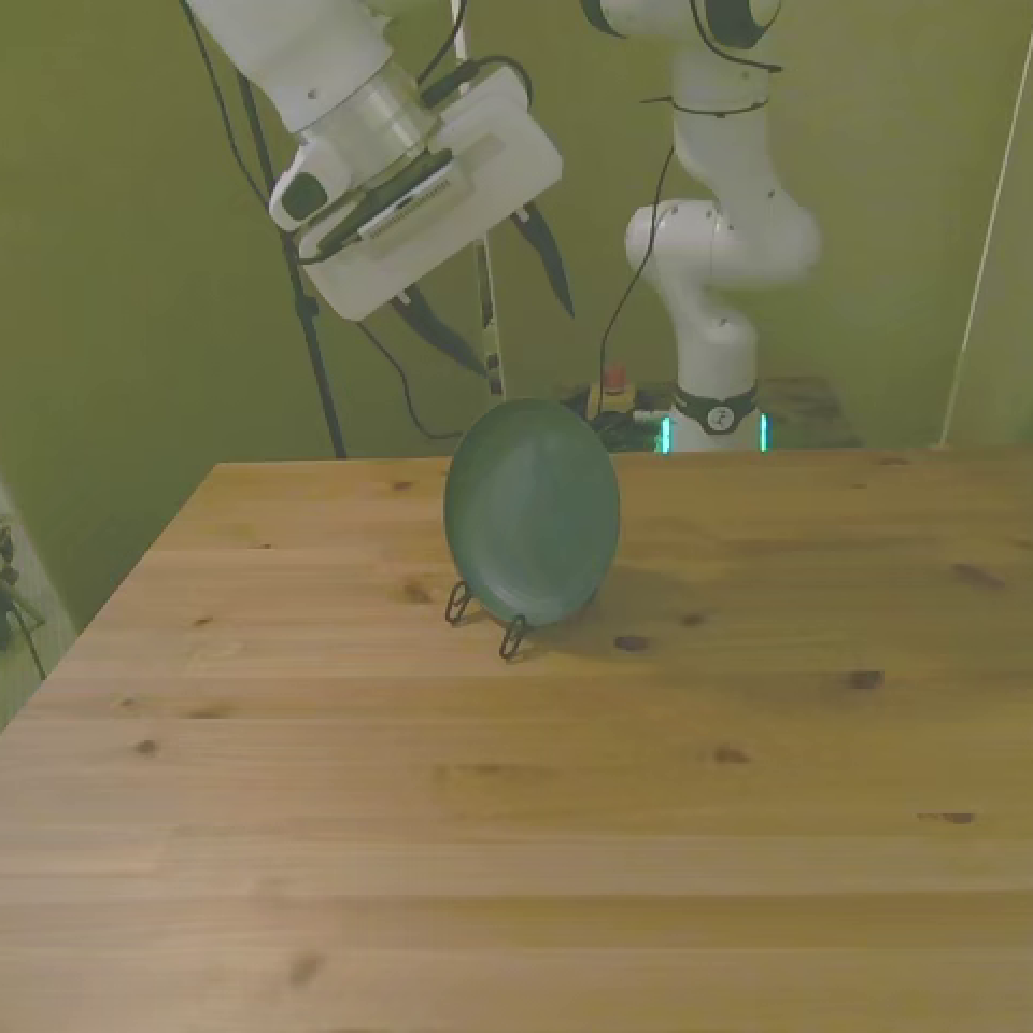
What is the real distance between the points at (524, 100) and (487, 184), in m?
0.060
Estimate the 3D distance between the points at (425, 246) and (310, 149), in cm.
9.8
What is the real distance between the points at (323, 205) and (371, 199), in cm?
3.3
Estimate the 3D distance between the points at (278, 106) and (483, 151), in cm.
13.2
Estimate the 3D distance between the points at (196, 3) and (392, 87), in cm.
11.5
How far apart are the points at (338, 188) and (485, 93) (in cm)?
11.5
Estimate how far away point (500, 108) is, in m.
0.557
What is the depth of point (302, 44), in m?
0.494
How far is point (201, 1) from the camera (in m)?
0.481
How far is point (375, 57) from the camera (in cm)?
51.9
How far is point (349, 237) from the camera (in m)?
0.593
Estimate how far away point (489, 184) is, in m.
0.586
